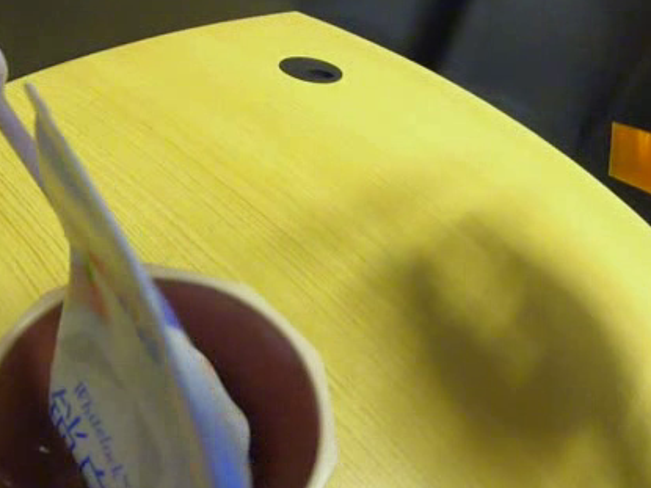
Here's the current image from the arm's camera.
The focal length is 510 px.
Q: Okay, the point at x=57, y=79 versus the point at x=297, y=378: which one's closer to the camera? Answer in a sentence.
A: Checking the point at x=57, y=79 against the point at x=297, y=378, the one with less depth is the point at x=297, y=378.
Q: does the camera sit more than 0.12 meters from the point at x=449, y=377
A: yep
Q: In terms of depth, which comes first from the camera: the point at x=18, y=291 or the point at x=276, y=239? Answer in a sentence.
A: Comparing the point at x=18, y=291 and the point at x=276, y=239, the smaller distance from the camera belongs to the point at x=18, y=291.
Q: Which of the point at x=298, y=259 or the point at x=253, y=355 is the shorter distance from the camera? Answer in a sentence.
A: From the camera's viewpoint, the closer of the point at x=298, y=259 and the point at x=253, y=355 is the point at x=253, y=355.
Q: Using depth, how far is the point at x=57, y=79 from the point at x=449, y=377 in metres? Answer in a sentence.
A: The distance from the point at x=57, y=79 to the point at x=449, y=377 is 0.367 meters.
